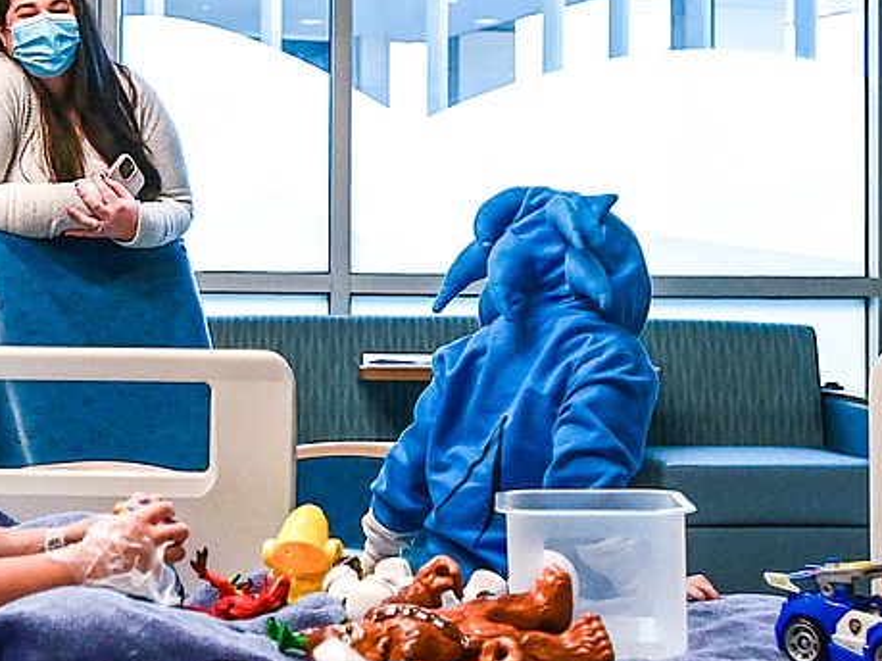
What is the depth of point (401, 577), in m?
1.664
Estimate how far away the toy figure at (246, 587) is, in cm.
173.3
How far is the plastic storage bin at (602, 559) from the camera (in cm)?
164.6
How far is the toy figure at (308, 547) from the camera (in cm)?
179.0
